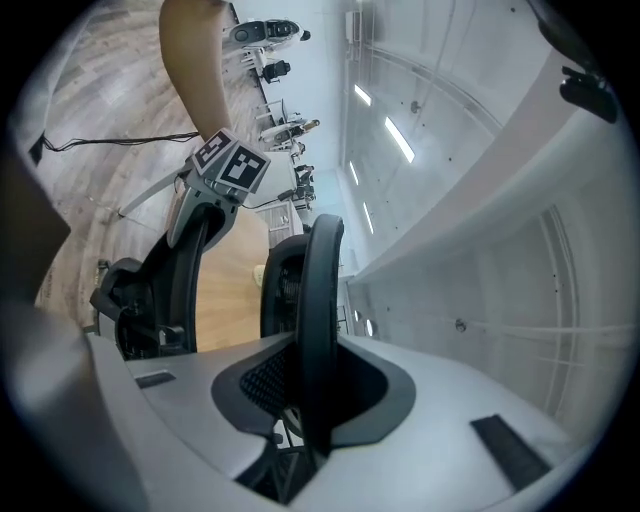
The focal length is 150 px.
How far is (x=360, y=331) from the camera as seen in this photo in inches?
228.19

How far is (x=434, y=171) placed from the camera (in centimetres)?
231.4

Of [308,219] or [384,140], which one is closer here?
[384,140]

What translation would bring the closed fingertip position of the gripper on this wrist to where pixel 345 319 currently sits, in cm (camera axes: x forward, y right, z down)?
(583.4, 113.8, 273.4)

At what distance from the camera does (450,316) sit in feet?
7.346

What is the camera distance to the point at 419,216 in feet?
10.394

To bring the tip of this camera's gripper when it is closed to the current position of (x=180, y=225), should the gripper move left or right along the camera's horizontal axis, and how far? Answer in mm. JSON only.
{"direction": "left", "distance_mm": 186}

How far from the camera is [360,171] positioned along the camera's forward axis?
18.630 ft

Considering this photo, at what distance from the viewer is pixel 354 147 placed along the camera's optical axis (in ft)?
18.303

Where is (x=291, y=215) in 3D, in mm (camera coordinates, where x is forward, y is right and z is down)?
(2508, -461, -641)

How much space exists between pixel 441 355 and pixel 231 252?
4.194m

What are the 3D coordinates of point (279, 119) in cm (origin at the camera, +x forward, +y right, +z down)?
(413.0, -135.3, -464.6)

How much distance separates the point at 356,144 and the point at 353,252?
456.4 cm

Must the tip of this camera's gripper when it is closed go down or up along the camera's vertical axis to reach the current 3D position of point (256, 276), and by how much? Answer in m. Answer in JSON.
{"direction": "down", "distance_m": 0.089}

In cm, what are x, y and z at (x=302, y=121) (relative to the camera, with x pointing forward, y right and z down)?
(312.1, -40.8, -337.1)

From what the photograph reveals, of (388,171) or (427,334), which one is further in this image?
(388,171)

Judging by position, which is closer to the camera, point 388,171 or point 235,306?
point 235,306

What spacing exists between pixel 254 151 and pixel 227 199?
8.5 centimetres

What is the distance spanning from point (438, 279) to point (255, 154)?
357.8cm

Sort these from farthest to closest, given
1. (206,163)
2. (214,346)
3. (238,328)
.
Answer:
(238,328) → (214,346) → (206,163)

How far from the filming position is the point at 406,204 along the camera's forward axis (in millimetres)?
3565

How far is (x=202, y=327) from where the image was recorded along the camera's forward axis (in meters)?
0.406

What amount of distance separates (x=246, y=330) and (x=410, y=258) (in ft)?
7.044

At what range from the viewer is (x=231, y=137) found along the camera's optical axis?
15.5 centimetres

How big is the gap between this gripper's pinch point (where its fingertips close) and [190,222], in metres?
0.217

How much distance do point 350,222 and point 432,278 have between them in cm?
366.7

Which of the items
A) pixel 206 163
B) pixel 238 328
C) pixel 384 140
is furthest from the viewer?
pixel 384 140
